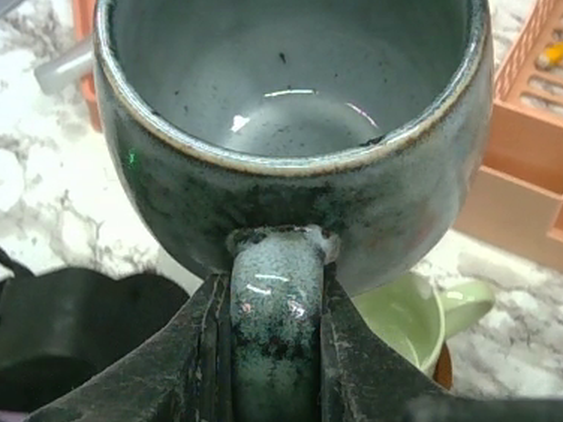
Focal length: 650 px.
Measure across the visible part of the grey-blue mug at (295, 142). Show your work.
Actual size ~ 8.0 cm
Opposite edges: (141, 214), (490, 53)
Apparent size = sqrt((490 - 141)**2 + (214 - 53)**2) = 384 px
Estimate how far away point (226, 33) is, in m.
0.171
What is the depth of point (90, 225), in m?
0.561
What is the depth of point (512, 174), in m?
0.528
